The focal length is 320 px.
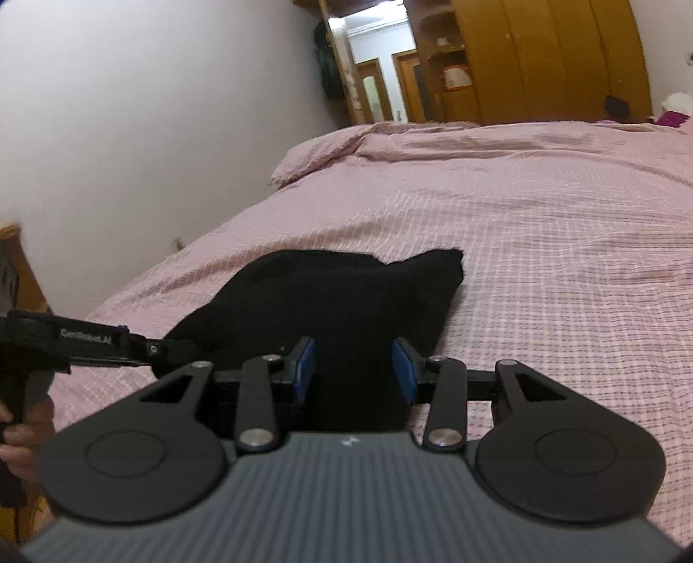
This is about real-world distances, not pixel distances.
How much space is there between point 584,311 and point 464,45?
296.2 centimetres

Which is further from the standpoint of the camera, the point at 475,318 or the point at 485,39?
the point at 485,39

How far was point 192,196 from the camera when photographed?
1881 millimetres

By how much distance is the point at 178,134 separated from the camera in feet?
5.66

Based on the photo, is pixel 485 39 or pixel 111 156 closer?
pixel 111 156

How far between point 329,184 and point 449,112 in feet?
8.21

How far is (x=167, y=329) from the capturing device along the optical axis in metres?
0.37

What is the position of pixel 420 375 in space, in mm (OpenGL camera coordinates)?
(20, -31, -94)

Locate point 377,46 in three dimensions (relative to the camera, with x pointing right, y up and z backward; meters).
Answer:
(0.297, 2.914, -3.380)

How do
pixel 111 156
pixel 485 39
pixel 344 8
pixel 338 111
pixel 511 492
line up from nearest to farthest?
1. pixel 511 492
2. pixel 111 156
3. pixel 485 39
4. pixel 344 8
5. pixel 338 111

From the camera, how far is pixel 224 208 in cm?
211.6

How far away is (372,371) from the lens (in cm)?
15.7

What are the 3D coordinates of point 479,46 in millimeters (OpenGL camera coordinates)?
(1089, 1983, -2127)

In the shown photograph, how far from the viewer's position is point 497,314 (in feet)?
0.82

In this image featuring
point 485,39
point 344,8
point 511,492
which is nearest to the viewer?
point 511,492

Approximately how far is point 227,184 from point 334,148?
4.562 ft

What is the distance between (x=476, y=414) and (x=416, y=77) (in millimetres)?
3903

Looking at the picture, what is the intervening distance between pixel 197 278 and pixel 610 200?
0.67m

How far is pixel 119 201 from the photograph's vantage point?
144.5 centimetres

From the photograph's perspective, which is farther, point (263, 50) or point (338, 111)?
point (338, 111)

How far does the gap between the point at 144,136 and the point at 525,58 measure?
2.91 meters

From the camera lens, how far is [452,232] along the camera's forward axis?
399 millimetres

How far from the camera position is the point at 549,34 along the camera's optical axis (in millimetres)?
1704
